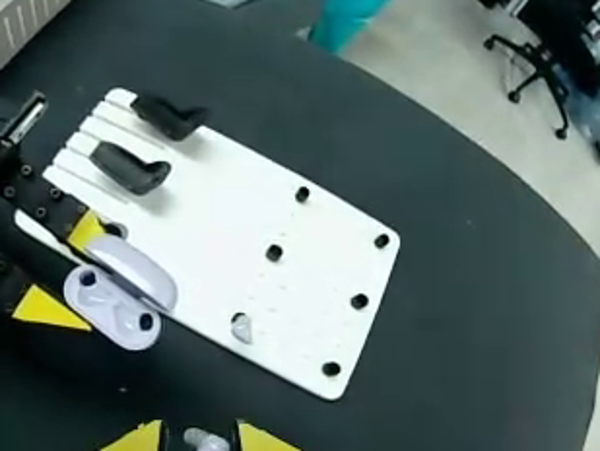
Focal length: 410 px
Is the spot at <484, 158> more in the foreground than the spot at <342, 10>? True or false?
true

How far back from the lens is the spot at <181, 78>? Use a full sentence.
The spot at <181, 78> appears at a camera distance of 37.8cm.

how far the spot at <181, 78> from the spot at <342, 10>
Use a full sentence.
The straight-line distance between the spot at <181, 78> and the spot at <342, 10> is 107.5cm.

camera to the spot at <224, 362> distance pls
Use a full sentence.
From where the picture was taken, the spot at <224, 362> is about 29.1cm away.

